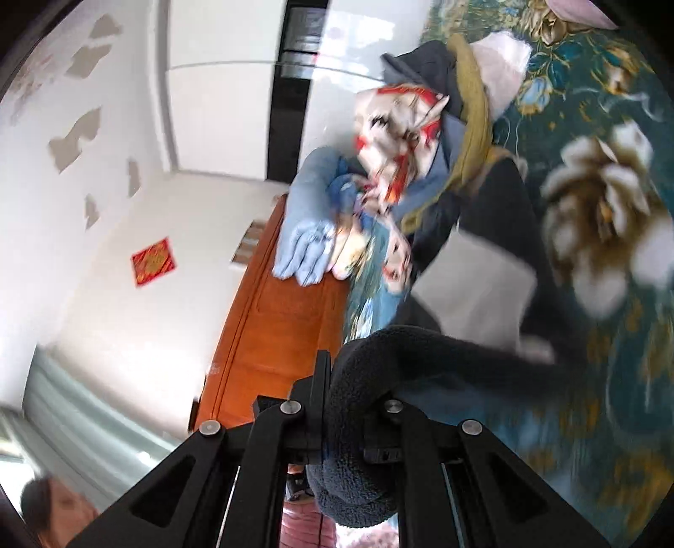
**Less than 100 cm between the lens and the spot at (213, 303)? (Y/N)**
N.

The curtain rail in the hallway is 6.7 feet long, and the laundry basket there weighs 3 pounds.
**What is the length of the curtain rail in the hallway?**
6.7 feet

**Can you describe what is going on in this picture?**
A black gripper is holding a dark grey piece of fabric over a bed with teal floral bedding, with a pile of clothes nearby and a person partly visible in the lower left corner.

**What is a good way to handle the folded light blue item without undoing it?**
Support it from underneath and keep it level

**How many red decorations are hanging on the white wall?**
One

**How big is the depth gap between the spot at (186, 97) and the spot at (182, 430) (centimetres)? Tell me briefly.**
36 cm, approximately.

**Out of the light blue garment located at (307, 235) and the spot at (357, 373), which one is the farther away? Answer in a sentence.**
The light blue garment located at (307, 235) is the more distant one.

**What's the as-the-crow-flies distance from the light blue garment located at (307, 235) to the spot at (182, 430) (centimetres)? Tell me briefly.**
approx 118 cm

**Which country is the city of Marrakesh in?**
Marrakesh is in Morocco.

